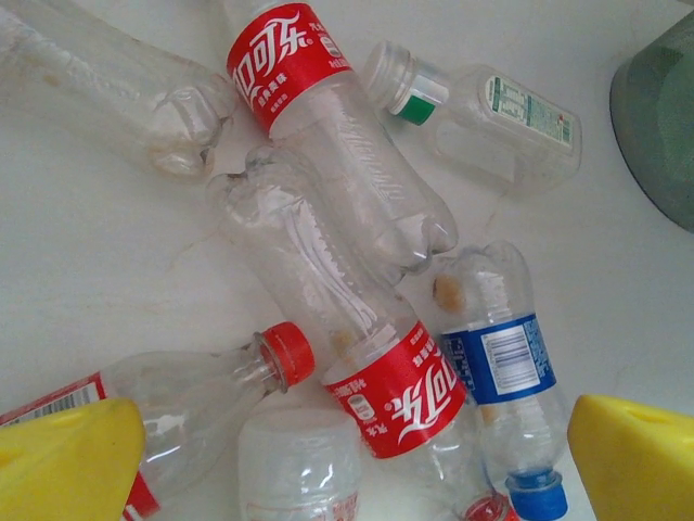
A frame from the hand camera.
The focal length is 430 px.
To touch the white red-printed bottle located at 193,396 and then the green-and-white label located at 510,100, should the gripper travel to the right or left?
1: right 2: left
1
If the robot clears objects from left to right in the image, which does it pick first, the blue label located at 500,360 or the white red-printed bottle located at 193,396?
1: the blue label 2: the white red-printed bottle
2
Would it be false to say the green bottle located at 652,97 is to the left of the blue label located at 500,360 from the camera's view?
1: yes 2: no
1
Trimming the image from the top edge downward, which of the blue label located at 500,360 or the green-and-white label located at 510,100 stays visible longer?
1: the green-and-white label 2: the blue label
2
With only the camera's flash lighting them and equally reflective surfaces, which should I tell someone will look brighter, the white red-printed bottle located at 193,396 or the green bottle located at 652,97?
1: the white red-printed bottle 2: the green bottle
1
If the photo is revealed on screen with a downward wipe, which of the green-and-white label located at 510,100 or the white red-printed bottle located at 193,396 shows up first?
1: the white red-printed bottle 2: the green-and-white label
2
